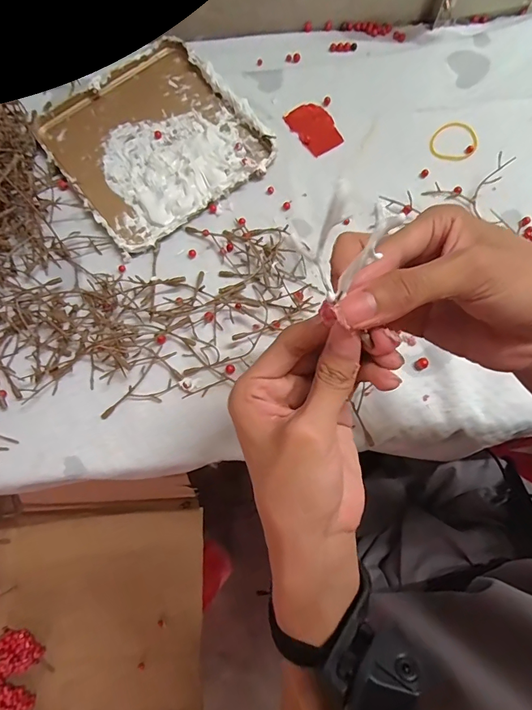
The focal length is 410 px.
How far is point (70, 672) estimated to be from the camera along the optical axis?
0.543 metres

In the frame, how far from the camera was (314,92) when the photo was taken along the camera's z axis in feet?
1.434

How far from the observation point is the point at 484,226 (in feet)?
0.657

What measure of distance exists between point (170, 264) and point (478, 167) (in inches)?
12.81

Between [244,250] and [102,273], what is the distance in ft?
0.445

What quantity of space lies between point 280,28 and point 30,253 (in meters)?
0.385

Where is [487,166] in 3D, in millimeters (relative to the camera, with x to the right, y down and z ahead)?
(223, -189, 410)

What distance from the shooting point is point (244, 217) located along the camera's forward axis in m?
0.406

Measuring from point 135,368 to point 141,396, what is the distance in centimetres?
2.5

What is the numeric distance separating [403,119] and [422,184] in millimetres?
79

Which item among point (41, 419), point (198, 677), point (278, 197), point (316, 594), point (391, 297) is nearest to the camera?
point (391, 297)

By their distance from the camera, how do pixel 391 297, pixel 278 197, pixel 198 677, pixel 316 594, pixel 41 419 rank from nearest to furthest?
pixel 391 297
pixel 316 594
pixel 41 419
pixel 278 197
pixel 198 677

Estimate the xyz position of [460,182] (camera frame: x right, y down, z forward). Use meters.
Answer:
(0.196, -0.173, 0.410)

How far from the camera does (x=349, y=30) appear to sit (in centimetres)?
48.8

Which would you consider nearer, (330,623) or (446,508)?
(330,623)

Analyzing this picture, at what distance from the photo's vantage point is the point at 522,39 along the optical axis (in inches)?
18.04

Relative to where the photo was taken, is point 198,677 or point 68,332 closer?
point 68,332

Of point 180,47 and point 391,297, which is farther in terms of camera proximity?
point 180,47

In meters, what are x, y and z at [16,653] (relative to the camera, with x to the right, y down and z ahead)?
(-0.328, 0.393, 0.537)

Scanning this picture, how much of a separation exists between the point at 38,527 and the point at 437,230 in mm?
645

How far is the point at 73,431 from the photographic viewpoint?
0.353 metres

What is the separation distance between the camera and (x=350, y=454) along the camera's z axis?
228 millimetres

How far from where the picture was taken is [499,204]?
1.363 feet
